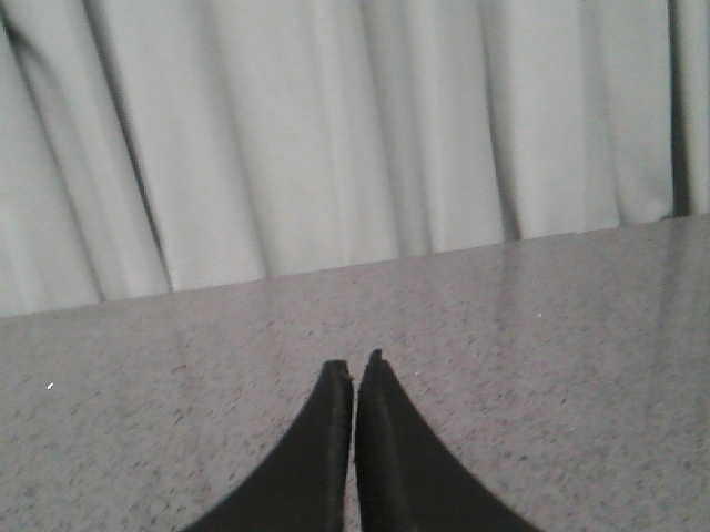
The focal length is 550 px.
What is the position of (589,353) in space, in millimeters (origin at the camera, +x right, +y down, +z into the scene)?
(174, 81, 409)

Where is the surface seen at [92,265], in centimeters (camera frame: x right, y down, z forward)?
(-27.8, 2.3, 58.3)

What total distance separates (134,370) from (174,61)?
293mm

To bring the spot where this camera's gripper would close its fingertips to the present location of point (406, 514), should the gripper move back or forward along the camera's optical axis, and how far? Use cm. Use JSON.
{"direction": "back", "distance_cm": 5.2}

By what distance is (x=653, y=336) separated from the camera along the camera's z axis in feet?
1.390

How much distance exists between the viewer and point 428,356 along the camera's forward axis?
0.425 metres

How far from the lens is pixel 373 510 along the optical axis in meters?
0.086

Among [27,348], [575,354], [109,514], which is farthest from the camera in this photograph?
[27,348]

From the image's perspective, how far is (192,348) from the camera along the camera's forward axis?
471 mm

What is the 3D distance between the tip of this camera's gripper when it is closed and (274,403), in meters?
0.283

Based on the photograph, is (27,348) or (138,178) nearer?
(27,348)

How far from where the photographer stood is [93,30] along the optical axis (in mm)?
535

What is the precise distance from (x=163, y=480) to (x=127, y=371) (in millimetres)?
148

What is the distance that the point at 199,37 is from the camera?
21.32 inches

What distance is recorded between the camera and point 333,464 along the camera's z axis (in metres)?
0.075

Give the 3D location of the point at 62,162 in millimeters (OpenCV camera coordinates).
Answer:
(-295, -82, 556)

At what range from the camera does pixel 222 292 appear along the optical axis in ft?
1.922

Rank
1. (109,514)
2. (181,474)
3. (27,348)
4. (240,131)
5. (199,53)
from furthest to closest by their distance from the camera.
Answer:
1. (240,131)
2. (199,53)
3. (27,348)
4. (181,474)
5. (109,514)

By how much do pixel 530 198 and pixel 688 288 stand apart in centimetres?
20.6

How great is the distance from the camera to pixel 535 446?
31.9 cm

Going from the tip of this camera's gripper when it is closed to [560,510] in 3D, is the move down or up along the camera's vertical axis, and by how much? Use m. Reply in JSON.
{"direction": "down", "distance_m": 0.099}

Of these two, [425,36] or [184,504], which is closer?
[184,504]

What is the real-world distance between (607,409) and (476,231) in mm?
331

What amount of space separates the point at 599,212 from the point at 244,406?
0.501 meters

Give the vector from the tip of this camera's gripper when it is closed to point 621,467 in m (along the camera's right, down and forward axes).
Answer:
(0.143, 0.087, 0.180)

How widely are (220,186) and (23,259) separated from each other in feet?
0.682

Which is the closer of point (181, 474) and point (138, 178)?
point (181, 474)
